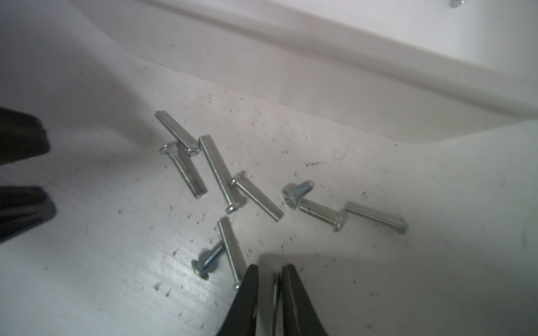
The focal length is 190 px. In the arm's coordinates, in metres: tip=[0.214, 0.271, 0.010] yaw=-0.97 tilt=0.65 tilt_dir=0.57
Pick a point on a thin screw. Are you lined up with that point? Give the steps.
Thin screw: at (275, 290)
Where the gripper would land if lowered vertically: (269, 271)
Gap right in the picture ≈ 0.002 m
Gap up in the picture ≈ -0.009 m
Picture right, in the arm's axes = (cos(yaw), sin(yaw)) = (cos(-0.97), sin(-0.97)) = (0.565, -0.825)
Picture up, in the arm's axes = (-sin(yaw), cos(yaw)) = (0.825, 0.565)
Move = gap right * picture right + gap up * picture up = 0.002 * (0.565, -0.825) + (-0.009) * (0.825, 0.565) = (-0.006, -0.007) m
New position = tip + move = (0.214, 0.271) + (-0.006, -0.007) = (0.208, 0.264) m
Distance to move = sqrt((-0.006)^2 + (-0.007)^2) = 0.009 m
Lined up (within 0.02 m)? 0.009 < 0.02, so yes
